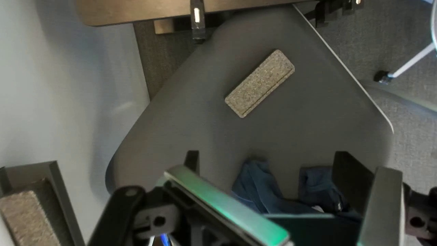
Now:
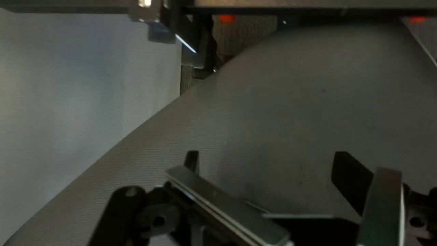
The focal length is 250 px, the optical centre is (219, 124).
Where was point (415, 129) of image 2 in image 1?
[307, 43]
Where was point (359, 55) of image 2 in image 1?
[280, 15]
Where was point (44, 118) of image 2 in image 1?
[81, 96]
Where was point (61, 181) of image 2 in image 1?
[102, 138]
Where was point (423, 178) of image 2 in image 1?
[313, 62]
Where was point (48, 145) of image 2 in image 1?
[88, 115]
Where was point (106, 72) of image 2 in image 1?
[96, 52]
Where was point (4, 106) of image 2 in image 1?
[63, 91]
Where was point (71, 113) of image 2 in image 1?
[91, 89]
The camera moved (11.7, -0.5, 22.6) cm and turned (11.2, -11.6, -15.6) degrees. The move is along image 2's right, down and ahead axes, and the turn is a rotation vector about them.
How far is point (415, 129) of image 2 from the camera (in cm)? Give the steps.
Same point in image 1: (307, 43)
Lens distortion: small
With the camera's turn undone = (307, 43) rotated by (-11.2, 11.6, 15.6) degrees = (378, 124)
Shift in x = 378 − 415 = -37 px
Pixels from centre = 378 − 219 = 159 px
Depth = (focal length × move right − pixels from centre × move ahead) / shift = (250 × 11.7 − 159 × 22.6) / (-37) = (2925 − 3593.4) / (-37) = -668.4 / (-37) = 18.1 cm
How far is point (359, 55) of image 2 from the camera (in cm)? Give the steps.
Same point in image 1: (280, 15)
Lens distortion: small
With the camera's turn undone = (280, 15) rotated by (-11.2, 11.6, 15.6) degrees = (353, 90)
Shift in y = 90 − 55 = 35 px
Pixels from centre = 90 − 124 = -34 px
Depth = (focal length × move down − pixels from centre × move ahead) / shift = (250 × (-0.5) − (-34) × 22.6) / 35 = (-125 − (-768.4)) / 35 = 643.4 / 35 = 18.4 cm
